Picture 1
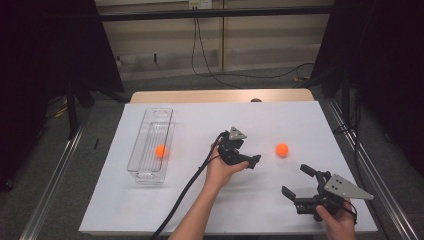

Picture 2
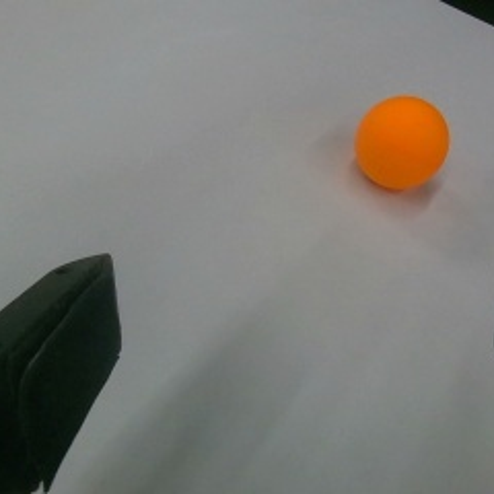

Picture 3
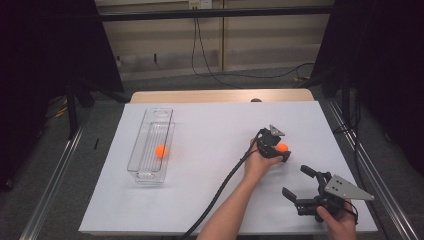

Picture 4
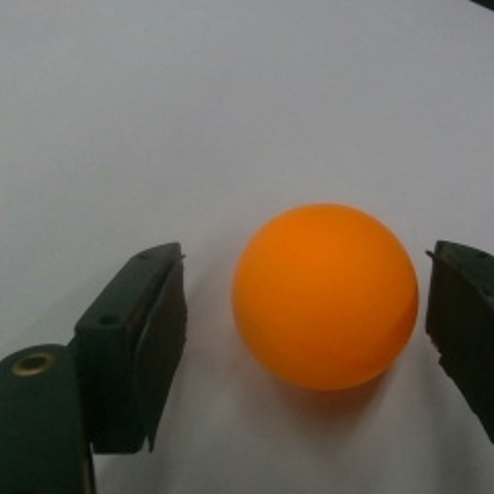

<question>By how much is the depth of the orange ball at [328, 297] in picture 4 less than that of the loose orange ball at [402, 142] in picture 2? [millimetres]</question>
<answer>99</answer>
